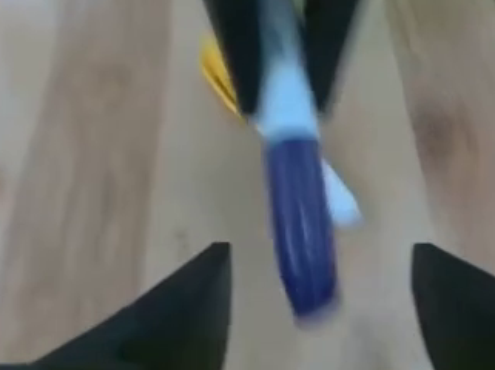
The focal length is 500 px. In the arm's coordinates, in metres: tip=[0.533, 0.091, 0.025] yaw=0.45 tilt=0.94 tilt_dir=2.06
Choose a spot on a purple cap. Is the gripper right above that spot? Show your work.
Purple cap: at (301, 225)
Going straight down, the gripper lands at: (322, 258)
Offset right in the image ≈ -0.004 m
Offset up in the image ≈ -0.001 m
Image right, in the arm's axes = (cos(yaw), sin(yaw)) = (cos(0.45), sin(0.45)) = (0.900, 0.435)
Image up, in the arm's axes = (-sin(yaw), cos(yaw)) = (-0.435, 0.900)
Move = offset right × image right + offset up × image up = -0.004 × (0.900, 0.435) + (-0.001) × (-0.435, 0.900) = (-0.003, -0.003) m
Target = tip + move = (0.533, 0.091) + (-0.003, -0.003) = (0.530, 0.088) m
Length of the move = √((-0.003)² + (-0.003)²) = 0.004 m
Lined up (within 0.02 m)? 0.004 < 0.02, so yes
